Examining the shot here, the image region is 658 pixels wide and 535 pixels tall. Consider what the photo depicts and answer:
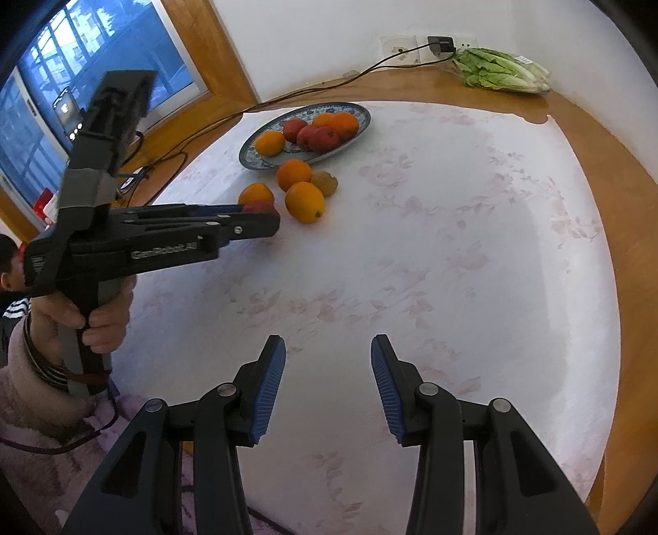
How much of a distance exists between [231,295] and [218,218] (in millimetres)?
77

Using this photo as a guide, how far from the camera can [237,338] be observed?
0.574ft

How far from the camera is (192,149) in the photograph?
0.474 meters

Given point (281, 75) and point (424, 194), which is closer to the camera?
point (424, 194)

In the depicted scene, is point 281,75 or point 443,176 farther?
point 281,75

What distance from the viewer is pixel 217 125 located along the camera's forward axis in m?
0.504

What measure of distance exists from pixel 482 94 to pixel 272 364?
1.678ft

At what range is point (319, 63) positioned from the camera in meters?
0.445

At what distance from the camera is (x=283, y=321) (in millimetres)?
173

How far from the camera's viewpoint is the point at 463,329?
136mm

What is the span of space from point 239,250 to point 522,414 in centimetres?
25.0

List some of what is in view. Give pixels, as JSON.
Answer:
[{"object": "apple", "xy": [257, 206]}]

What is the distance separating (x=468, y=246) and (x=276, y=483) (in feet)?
0.667

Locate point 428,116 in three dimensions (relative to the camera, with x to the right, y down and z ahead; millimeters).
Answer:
(132, -213, 271)

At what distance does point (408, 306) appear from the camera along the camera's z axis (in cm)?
15.4

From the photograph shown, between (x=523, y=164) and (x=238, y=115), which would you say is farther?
(x=238, y=115)

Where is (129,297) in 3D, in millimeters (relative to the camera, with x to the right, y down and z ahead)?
(-134, 14, 132)

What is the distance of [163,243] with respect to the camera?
10.1cm
